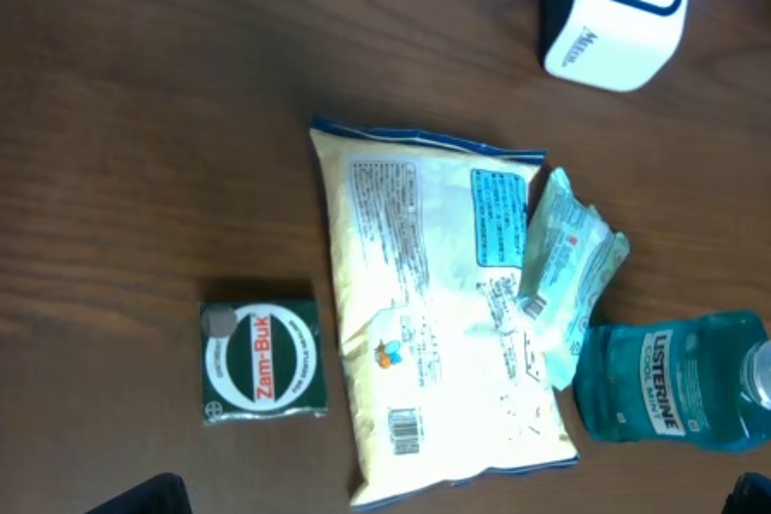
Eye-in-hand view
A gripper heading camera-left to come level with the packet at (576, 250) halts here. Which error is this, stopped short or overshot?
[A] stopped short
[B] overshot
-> B
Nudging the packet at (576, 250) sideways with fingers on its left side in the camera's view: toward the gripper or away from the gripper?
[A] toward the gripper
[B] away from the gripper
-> B
